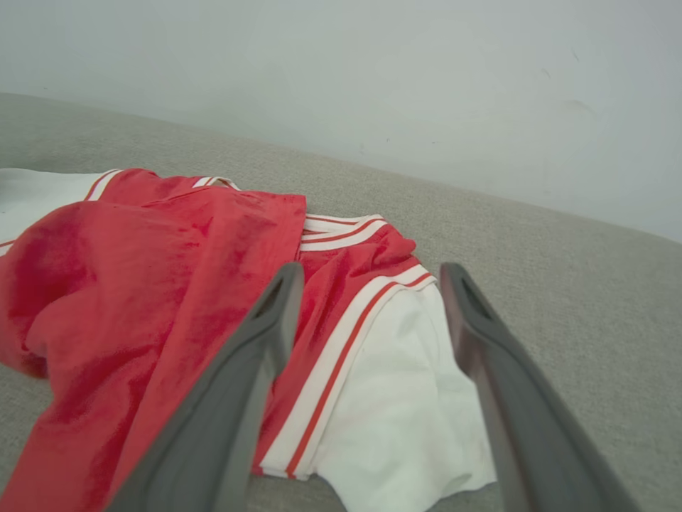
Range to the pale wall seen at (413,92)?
0.463 meters

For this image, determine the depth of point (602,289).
0.258 meters

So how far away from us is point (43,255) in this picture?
0.198 meters

